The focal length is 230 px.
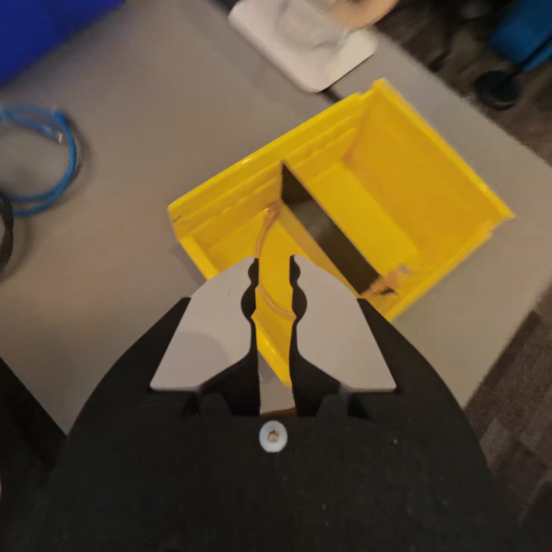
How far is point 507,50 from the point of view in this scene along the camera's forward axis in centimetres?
130.3

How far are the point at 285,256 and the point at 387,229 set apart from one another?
15.9cm

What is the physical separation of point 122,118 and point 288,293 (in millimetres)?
368

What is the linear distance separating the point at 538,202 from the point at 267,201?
43.4 centimetres

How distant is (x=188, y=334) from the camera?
0.254ft

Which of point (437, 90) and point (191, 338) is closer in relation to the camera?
point (191, 338)

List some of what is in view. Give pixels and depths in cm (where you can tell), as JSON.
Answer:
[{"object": "yellow bin", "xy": [388, 191], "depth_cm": 33.5}, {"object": "black divider", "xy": [325, 233], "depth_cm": 28.8}, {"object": "yellow cord", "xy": [262, 236]}]

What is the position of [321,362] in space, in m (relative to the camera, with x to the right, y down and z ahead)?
(0.014, 0.026, 0.069)

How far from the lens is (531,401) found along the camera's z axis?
0.956m

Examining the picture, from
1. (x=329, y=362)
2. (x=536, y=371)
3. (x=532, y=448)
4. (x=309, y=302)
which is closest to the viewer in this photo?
(x=329, y=362)

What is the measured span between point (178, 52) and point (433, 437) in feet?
1.853

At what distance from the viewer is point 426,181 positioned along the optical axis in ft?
0.945

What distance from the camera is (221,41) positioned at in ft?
1.304

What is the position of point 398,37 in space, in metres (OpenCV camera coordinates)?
(0.695, -1.356, 1.316)

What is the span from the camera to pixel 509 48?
128.9cm

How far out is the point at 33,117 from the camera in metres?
0.346

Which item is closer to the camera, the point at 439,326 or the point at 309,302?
the point at 309,302

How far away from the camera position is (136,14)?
39.7 centimetres
